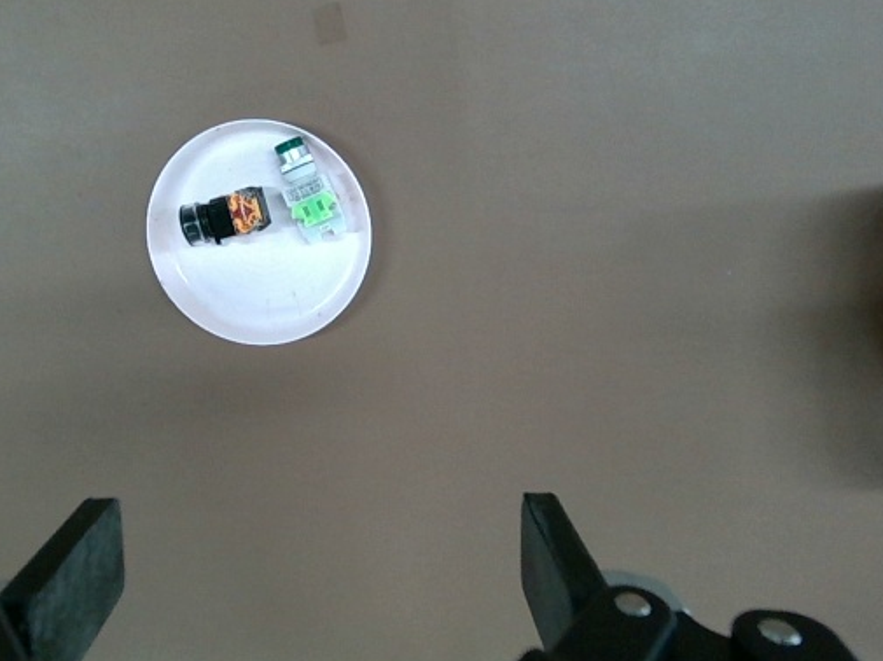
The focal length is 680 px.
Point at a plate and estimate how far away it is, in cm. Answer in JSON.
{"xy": [261, 289], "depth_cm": 57.2}
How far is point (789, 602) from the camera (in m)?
0.58
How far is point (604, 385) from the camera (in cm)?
56.8
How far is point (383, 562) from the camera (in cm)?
60.7
